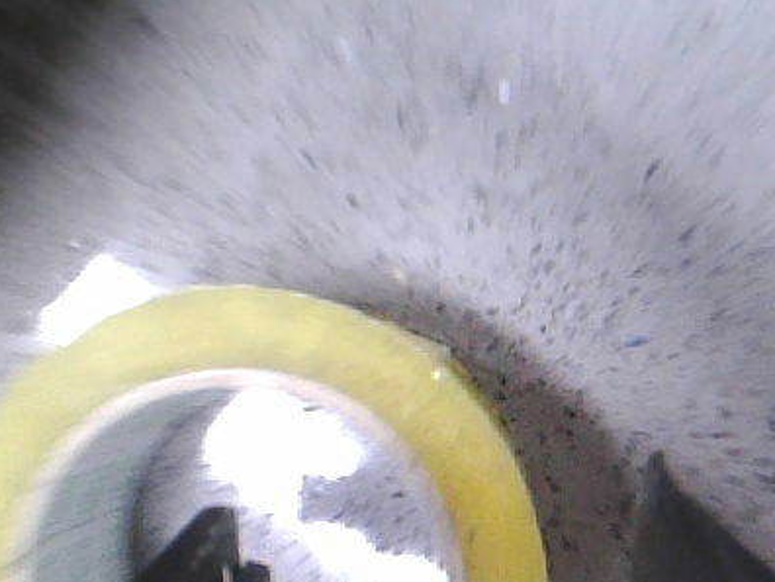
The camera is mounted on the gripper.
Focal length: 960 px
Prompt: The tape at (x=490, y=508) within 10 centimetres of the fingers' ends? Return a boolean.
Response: true

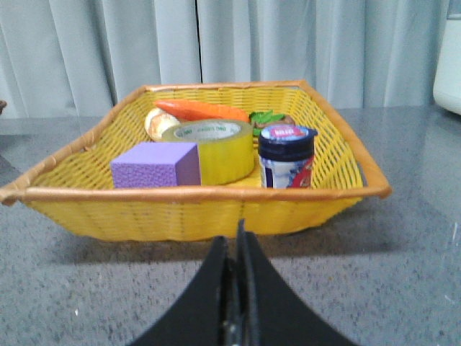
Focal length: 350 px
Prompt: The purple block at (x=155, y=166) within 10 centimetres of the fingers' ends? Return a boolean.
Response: false

